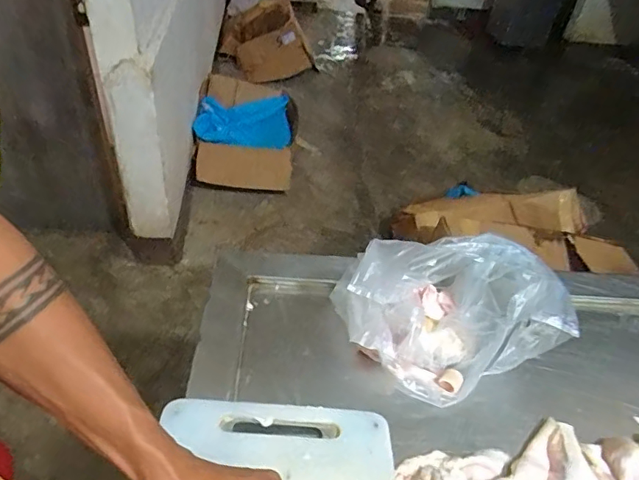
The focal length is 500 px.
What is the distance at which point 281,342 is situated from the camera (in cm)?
64.2

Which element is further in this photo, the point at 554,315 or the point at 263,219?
the point at 263,219

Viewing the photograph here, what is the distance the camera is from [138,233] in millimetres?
1723

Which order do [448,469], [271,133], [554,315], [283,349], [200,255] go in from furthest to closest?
[271,133] > [200,255] > [283,349] > [554,315] > [448,469]

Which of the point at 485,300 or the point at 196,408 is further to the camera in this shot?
the point at 485,300

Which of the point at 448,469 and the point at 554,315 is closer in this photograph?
the point at 448,469

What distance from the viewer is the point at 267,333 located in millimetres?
645

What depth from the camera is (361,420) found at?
0.543 m

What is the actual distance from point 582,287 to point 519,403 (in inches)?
9.02

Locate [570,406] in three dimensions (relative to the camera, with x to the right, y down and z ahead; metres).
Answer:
(0.297, 0.197, 0.595)

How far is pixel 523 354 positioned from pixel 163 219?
4.356 feet

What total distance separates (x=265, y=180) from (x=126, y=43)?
1.045 metres

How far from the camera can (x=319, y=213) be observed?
211.0 cm

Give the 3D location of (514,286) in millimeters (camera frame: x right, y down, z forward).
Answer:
(233, 55, 600)

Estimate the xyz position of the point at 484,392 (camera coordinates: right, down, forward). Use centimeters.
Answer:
(20.1, 18.5, 61.0)

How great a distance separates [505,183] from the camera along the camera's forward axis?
7.564 feet

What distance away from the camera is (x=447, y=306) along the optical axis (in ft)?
2.154

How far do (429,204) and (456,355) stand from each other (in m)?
1.335

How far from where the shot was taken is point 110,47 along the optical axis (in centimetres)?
129.9

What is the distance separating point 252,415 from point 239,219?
1.508m

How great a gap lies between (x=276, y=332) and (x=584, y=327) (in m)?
0.418

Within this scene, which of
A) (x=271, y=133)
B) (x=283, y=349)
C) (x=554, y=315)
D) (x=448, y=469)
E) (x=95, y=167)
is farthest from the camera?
(x=271, y=133)

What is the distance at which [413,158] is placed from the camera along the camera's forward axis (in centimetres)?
254.0
